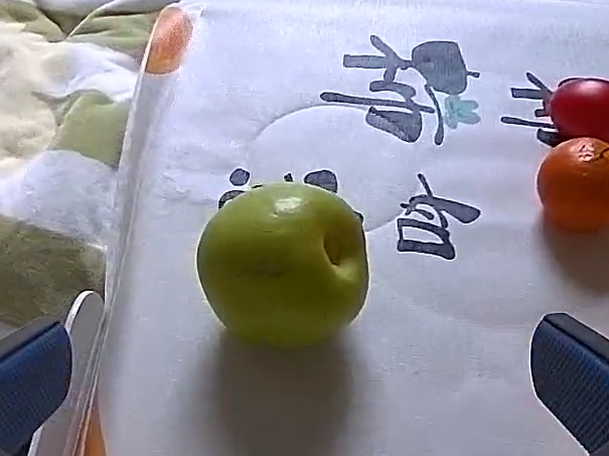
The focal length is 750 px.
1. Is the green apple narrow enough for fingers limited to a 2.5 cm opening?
No.
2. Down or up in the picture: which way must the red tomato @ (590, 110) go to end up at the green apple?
down
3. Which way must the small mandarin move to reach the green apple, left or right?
left
